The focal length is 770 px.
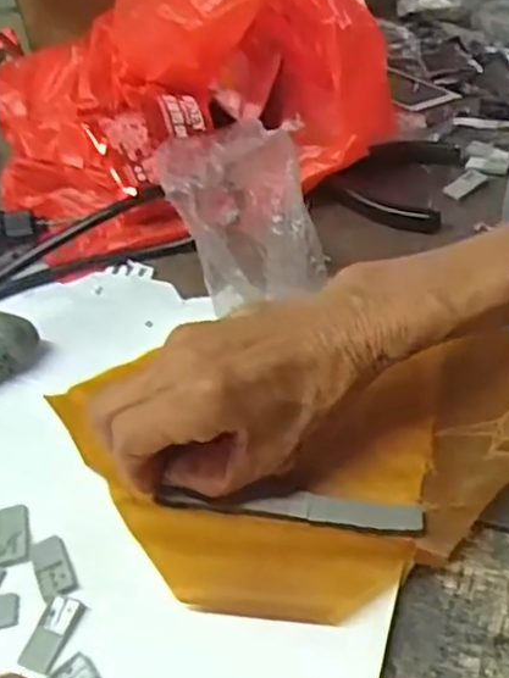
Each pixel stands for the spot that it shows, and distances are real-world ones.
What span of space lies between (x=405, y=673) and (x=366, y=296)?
0.143 m

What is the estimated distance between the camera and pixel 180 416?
285 mm

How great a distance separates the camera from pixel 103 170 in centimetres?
52.3

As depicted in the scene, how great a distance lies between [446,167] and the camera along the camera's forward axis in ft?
1.667

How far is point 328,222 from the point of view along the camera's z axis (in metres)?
0.492

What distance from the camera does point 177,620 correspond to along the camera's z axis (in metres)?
0.292

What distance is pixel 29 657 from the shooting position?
29.1 cm

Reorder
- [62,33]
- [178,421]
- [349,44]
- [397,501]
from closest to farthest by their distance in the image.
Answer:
[178,421] < [397,501] < [349,44] < [62,33]

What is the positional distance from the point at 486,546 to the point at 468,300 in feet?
0.330

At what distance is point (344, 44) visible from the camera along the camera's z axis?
46.8 centimetres

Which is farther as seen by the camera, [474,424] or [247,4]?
[247,4]

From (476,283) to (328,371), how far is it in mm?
69

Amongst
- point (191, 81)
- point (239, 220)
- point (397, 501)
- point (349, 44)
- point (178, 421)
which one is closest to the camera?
point (178, 421)

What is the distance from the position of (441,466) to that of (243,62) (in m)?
0.350

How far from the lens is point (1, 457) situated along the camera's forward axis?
36.2 cm

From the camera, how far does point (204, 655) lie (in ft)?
0.921

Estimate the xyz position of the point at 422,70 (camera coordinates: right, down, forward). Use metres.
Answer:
(0.133, -0.213, 0.597)

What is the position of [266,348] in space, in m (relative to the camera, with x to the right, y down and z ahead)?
(0.005, 0.004, 0.298)

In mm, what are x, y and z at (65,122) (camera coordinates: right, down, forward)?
(-133, -154, 552)

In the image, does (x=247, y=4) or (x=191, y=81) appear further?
(x=191, y=81)

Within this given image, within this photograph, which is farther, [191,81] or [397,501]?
[191,81]

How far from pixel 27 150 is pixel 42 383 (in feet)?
0.750

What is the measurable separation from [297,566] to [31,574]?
0.110m
